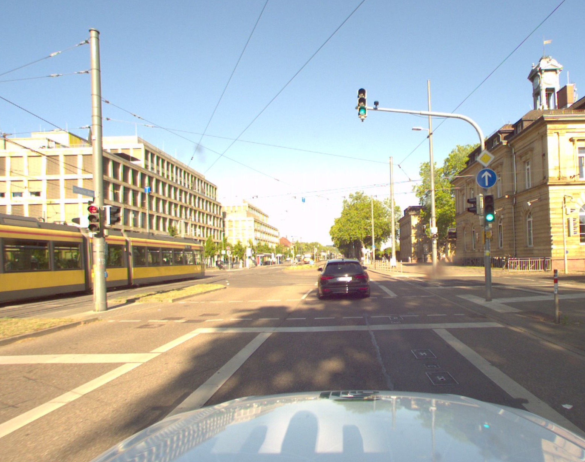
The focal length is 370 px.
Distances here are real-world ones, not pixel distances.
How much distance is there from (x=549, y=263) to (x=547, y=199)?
4325 millimetres

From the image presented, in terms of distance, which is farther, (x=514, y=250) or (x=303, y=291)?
(x=514, y=250)

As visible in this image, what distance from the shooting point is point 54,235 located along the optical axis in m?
17.4

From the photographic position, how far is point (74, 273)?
18.3m

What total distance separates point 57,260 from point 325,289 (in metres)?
12.3

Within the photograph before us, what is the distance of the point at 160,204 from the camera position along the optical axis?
80829mm

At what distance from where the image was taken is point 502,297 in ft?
34.2

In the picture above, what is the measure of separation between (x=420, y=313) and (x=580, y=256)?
20508 mm

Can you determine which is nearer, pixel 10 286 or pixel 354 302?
pixel 354 302

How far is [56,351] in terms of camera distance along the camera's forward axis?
266 inches

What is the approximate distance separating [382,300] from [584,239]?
24069 millimetres

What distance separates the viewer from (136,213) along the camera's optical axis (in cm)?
7238

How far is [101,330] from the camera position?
28.5 feet

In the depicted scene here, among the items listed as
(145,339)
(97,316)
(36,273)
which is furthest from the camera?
(36,273)

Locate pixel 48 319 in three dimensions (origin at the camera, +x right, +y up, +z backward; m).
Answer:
(-5.82, -2.18, -9.79)

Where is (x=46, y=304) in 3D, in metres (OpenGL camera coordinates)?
(-9.22, -2.85, -15.40)

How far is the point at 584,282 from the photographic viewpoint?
45.9 ft

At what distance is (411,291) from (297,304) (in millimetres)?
4928

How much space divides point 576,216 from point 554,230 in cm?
169

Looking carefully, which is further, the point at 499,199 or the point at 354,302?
the point at 499,199

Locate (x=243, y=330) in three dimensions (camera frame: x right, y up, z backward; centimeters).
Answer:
(-99, -208, -783)

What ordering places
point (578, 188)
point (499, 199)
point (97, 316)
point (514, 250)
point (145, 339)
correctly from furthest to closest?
point (499, 199), point (514, 250), point (578, 188), point (97, 316), point (145, 339)

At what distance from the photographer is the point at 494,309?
343 inches
